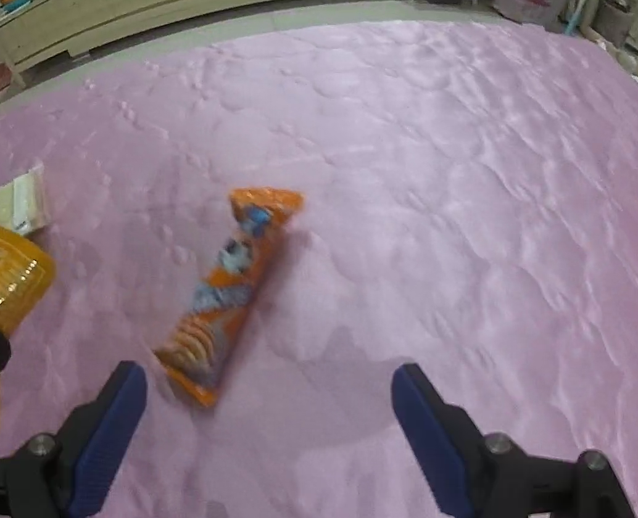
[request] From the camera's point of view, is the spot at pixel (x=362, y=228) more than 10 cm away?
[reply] yes
